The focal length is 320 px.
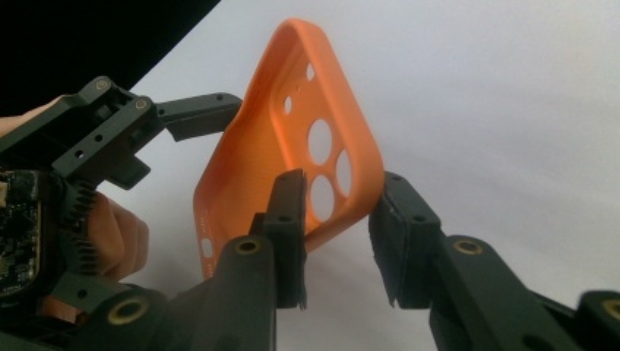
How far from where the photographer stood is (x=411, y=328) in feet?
0.586

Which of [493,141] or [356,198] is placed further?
[493,141]

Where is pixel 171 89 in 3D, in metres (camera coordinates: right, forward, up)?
(-0.175, 0.403, 0.108)

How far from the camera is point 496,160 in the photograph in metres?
0.207

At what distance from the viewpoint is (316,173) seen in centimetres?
11.9

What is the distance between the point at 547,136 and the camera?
0.201 meters

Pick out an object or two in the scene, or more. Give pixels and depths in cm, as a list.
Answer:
- case (256, 168): 15.6 cm

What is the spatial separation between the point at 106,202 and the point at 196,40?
35.0 cm

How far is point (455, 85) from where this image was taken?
246 mm

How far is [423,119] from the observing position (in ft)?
0.797

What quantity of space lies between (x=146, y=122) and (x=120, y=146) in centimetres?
1.6

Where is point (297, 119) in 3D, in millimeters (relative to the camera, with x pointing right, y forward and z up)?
(-5, 129, 23)

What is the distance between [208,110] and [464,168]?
0.166 meters

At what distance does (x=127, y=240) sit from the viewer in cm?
18.0

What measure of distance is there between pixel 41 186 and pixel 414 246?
142 millimetres

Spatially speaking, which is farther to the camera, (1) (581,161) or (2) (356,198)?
(1) (581,161)

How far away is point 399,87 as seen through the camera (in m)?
0.267

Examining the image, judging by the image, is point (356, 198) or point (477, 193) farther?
point (477, 193)
